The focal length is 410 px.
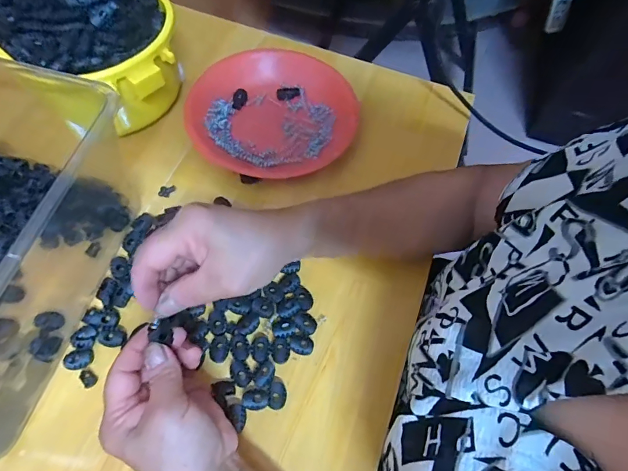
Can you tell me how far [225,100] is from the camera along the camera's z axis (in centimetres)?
49.7

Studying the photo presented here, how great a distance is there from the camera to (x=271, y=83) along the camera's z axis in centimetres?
51.1

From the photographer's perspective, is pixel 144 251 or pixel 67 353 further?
pixel 67 353

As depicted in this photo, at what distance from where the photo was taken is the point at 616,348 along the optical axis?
0.581 ft

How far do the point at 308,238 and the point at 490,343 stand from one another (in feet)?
0.438

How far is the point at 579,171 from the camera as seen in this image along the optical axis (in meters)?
0.255

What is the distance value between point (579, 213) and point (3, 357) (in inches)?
17.58

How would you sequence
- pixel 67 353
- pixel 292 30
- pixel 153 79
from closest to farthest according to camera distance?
pixel 67 353 < pixel 153 79 < pixel 292 30

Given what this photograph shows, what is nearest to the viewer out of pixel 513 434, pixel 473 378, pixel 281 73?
pixel 513 434

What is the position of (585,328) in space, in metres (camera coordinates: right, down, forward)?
(0.133, 0.046, 0.199)

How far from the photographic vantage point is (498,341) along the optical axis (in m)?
0.233

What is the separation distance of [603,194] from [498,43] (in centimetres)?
141.3

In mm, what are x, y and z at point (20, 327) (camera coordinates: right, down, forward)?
(-262, 82, 362)

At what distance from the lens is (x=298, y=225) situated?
0.287 meters

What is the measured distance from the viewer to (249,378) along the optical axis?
354mm

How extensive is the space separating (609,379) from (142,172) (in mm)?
446

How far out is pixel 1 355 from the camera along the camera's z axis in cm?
34.8

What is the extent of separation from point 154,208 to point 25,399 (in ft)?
0.669

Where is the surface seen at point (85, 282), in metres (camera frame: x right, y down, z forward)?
(-0.219, 0.045, 0.389)

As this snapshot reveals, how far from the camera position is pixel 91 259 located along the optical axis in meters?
0.400

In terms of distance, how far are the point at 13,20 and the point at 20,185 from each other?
157 millimetres

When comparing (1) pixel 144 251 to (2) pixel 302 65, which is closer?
(1) pixel 144 251
